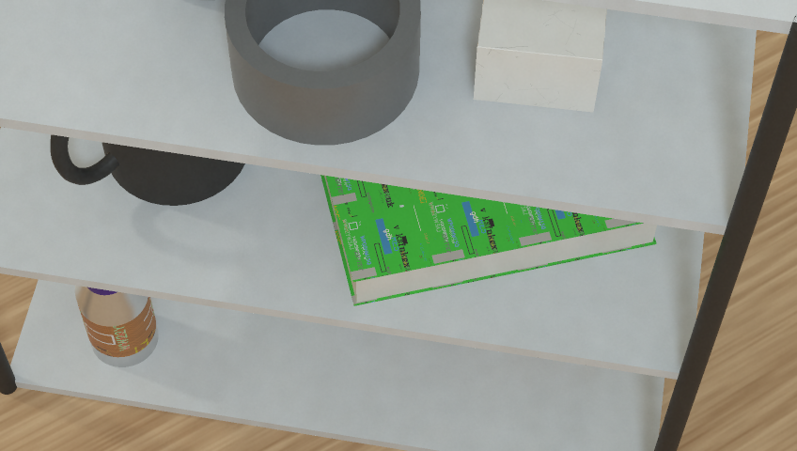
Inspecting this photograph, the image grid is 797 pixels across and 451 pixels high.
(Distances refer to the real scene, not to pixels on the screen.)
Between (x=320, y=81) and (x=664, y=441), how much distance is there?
1.162 feet

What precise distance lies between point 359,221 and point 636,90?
0.636ft

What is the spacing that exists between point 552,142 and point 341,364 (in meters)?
0.341

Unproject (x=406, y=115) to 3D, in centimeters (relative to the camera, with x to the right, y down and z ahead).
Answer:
(0.4, -5.6, 86.7)

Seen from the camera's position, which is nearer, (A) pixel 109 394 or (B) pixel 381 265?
(B) pixel 381 265

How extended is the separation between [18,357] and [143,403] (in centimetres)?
9.3

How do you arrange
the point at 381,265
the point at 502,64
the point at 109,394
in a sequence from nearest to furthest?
the point at 502,64, the point at 381,265, the point at 109,394

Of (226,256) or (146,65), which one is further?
(226,256)

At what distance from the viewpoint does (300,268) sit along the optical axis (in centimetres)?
100.5

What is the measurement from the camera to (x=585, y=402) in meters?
1.137

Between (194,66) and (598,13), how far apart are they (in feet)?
0.683

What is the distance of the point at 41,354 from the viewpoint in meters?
1.153

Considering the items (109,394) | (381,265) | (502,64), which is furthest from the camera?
(109,394)

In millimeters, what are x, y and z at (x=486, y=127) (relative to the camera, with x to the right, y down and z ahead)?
(44, -49, 864)

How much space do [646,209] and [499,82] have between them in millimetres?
97

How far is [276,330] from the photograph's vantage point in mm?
1164

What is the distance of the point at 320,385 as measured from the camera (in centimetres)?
114.2

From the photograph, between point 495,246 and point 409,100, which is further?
point 495,246

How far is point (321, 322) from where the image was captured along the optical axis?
0.994 m

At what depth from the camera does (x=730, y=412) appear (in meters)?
1.142

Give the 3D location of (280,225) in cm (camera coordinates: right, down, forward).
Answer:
(-7.0, 0.0, 102.0)

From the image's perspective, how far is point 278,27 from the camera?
896 millimetres

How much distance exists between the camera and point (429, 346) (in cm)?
115.8
